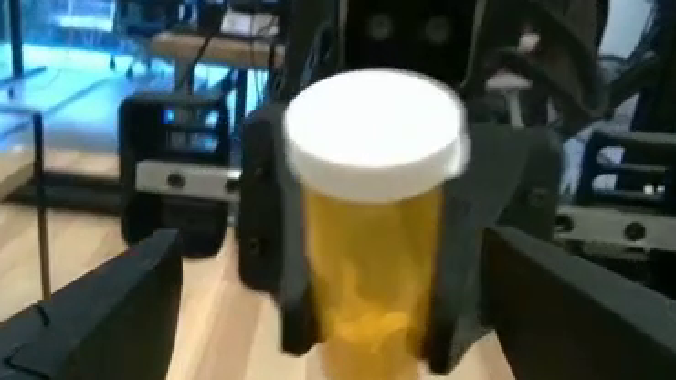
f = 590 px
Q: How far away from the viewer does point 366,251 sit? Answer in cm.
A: The camera is 9.8 cm from point 366,251.
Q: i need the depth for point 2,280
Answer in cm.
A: Its depth is about 50.9 cm.
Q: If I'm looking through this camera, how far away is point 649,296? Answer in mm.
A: It's about 82 mm away.
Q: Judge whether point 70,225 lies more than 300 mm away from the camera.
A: yes
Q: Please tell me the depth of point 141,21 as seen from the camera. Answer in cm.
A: Point 141,21 sits about 375.0 cm away.
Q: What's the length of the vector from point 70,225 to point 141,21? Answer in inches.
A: Best guess: 137.1 in.
